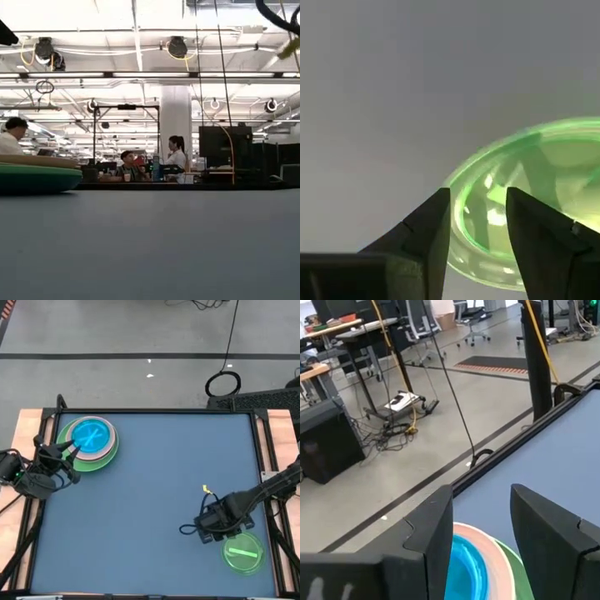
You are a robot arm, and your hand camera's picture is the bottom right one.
Q1. After a 300 mm push forward along its pointing axis, is the end effector still shy of the blue plate at (462, 566)? Format: JSON
A1. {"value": false}

Q2. how far left right up down to get on the blue plate at (462, 566)
Measure in millimeters. Format: JSON Count left and down as positive.
A2. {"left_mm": 1, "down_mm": 182}

